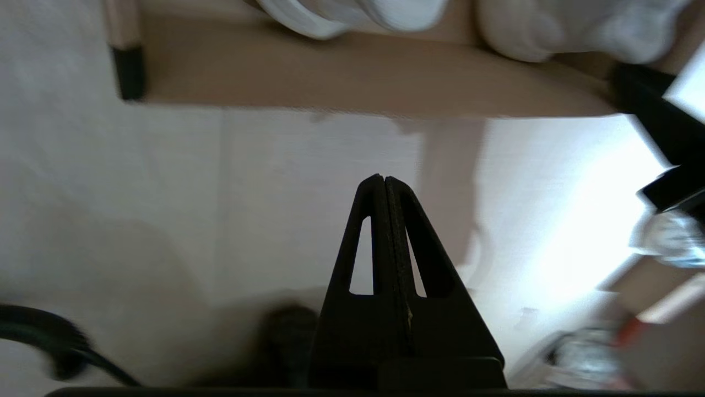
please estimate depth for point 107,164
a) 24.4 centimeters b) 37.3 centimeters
a
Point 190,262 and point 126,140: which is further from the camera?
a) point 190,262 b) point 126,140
a
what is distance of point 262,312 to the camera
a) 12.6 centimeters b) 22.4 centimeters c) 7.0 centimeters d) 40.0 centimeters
d
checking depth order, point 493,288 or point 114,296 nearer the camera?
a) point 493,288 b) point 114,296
b
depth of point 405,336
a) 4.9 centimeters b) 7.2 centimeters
b
